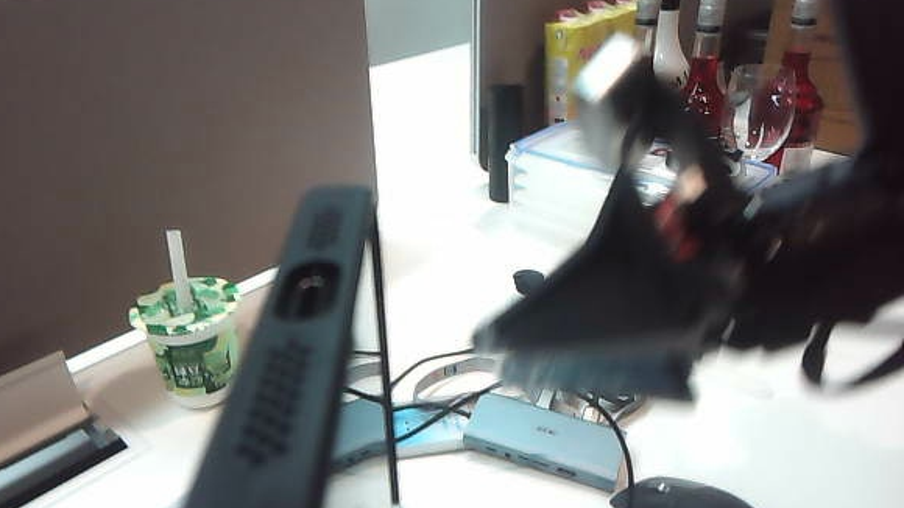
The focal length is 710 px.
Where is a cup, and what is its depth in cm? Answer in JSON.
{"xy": [195, 345], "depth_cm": 59.5}
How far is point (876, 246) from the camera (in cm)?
24.4
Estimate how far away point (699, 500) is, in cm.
47.2
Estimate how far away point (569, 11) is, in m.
1.019
